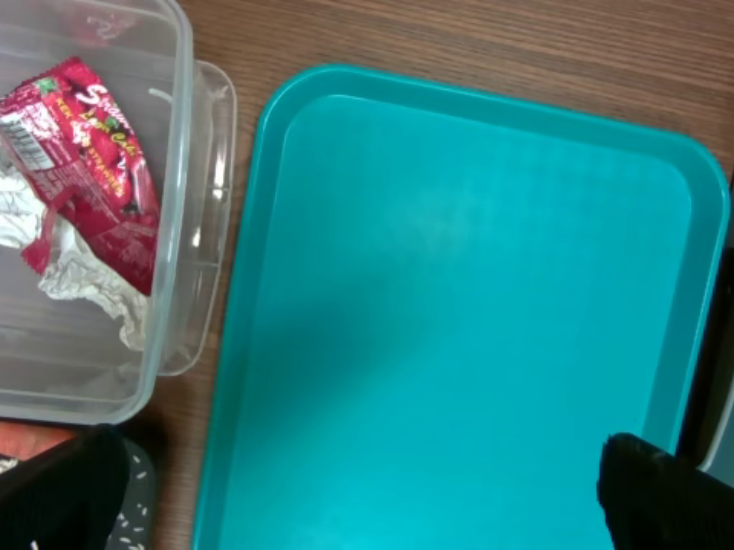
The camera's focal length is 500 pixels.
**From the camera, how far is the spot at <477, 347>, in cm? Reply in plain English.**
32.8 centimeters from the camera.

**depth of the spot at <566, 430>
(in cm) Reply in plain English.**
33.7 centimeters or so.

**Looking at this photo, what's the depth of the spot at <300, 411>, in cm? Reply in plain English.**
Estimated at 32.2 centimeters.

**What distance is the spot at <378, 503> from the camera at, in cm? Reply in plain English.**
That's 33.1 centimeters.

